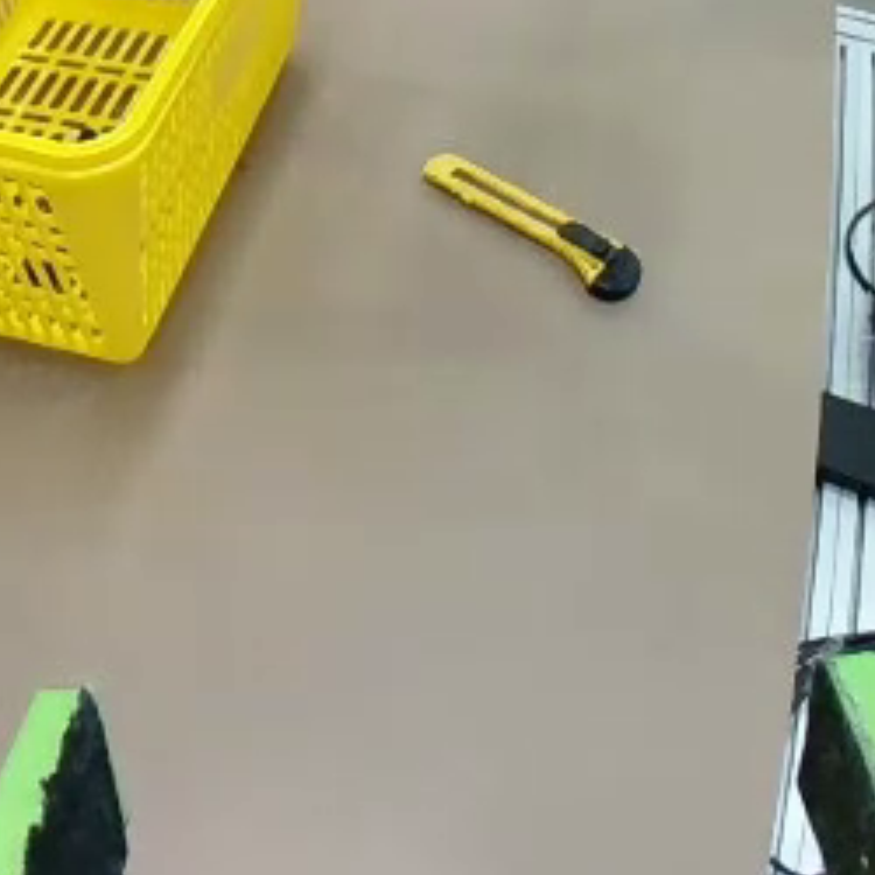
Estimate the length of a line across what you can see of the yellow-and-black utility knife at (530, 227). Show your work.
Real size ≈ 14.3 cm
Edges: (425, 168), (636, 286)
Apparent size = √((636 - 425)² + (286 - 168)²) = 242 px
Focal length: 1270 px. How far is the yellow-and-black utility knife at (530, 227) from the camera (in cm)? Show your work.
Depth = focal length × real size / apparent size = 1270 × 14.3 / 242 = 75.0 cm
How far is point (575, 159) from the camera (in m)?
0.759
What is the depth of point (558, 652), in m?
0.559
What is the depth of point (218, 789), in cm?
51.2
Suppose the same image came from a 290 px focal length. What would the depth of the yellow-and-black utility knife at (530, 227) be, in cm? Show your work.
Depth = focal length × real size / apparent size = 290 × 14.3 / 242 = 17.1 cm
